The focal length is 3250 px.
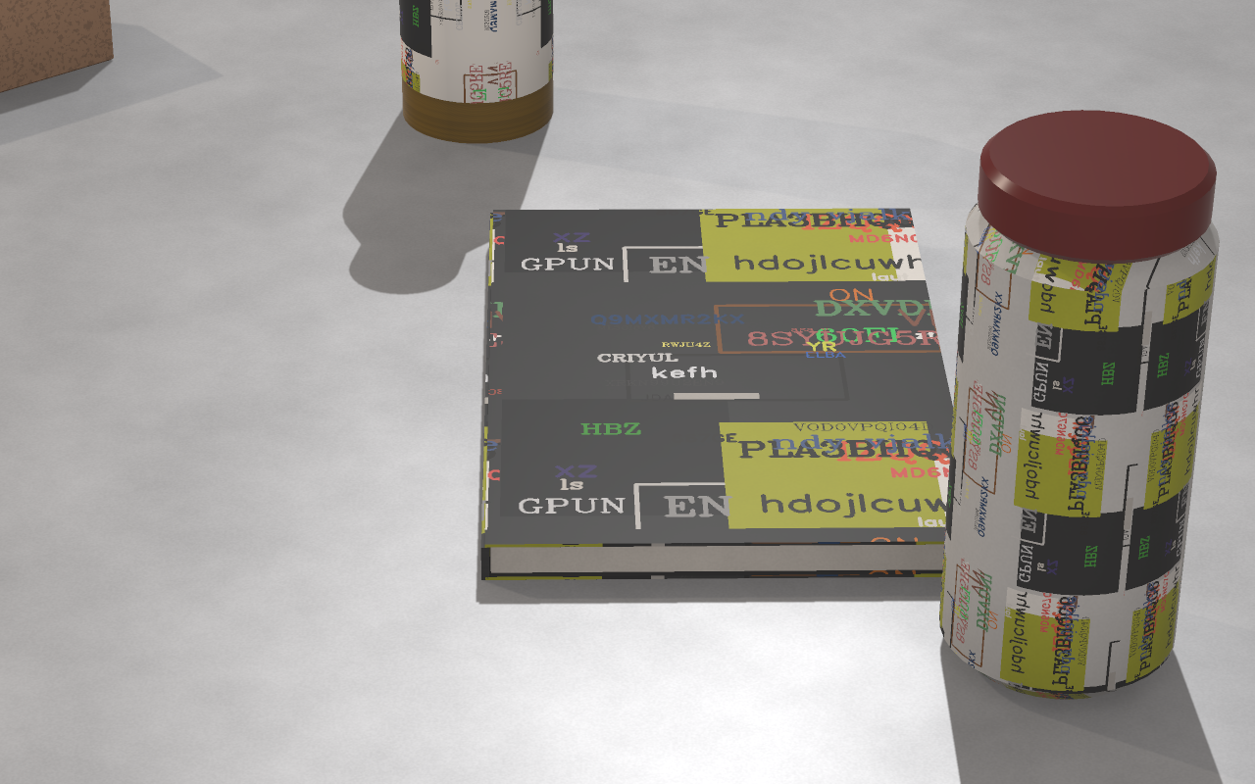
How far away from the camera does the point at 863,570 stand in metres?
0.866

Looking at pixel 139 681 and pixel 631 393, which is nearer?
pixel 139 681

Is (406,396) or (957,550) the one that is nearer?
(957,550)

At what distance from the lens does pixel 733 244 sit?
3.297 feet

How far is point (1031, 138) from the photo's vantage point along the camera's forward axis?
30.57 inches

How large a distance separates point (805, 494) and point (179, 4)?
0.412 m

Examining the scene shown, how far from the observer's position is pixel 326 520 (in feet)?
2.912

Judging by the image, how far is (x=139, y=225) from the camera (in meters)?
1.037

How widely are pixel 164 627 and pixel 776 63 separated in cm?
39.3

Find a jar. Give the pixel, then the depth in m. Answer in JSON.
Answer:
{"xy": [1078, 401], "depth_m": 0.768}

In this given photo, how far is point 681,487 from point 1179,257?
177 mm

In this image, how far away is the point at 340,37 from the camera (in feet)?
3.821

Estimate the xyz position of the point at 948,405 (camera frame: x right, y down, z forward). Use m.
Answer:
(0.091, 0.004, 0.921)

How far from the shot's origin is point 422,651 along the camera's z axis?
0.834m

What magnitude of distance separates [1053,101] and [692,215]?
0.168 m

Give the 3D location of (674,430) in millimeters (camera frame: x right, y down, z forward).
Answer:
(13, 11, 908)

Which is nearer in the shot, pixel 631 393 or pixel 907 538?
pixel 907 538

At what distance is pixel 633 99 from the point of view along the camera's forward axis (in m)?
1.122
